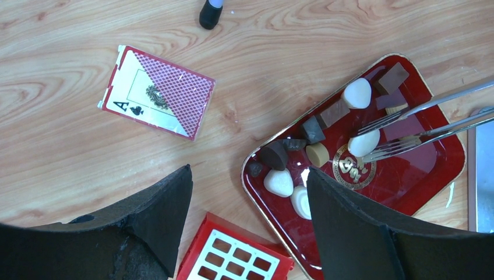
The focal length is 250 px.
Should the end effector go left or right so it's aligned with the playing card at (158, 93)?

left

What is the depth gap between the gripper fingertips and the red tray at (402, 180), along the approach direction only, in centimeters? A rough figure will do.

7

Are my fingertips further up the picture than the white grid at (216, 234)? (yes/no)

Yes.

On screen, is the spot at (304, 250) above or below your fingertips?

Below.

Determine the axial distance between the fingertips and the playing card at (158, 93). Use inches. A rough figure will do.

4

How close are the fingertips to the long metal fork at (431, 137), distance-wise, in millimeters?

177

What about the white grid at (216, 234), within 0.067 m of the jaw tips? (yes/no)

No.

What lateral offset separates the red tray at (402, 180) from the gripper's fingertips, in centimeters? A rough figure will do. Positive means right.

18

